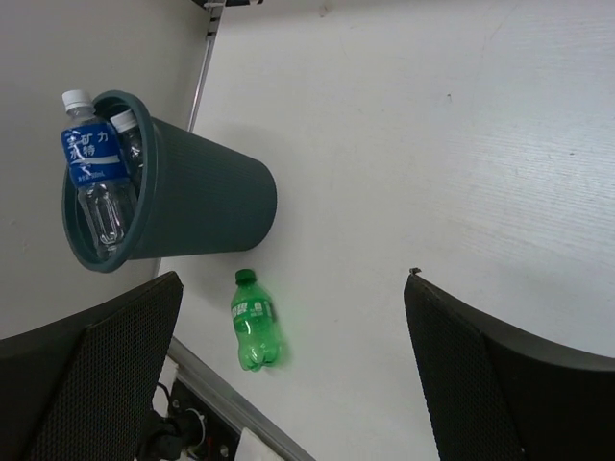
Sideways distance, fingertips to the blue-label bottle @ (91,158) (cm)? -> Left: 26.4 centimeters
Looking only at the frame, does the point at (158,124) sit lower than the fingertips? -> No
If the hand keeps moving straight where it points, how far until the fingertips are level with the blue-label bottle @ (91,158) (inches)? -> 11.2 inches
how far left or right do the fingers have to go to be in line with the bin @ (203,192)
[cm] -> Left: 12.9 centimeters
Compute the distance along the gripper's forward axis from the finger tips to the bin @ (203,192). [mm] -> 263 millimeters
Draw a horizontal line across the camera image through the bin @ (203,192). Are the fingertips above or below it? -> Below
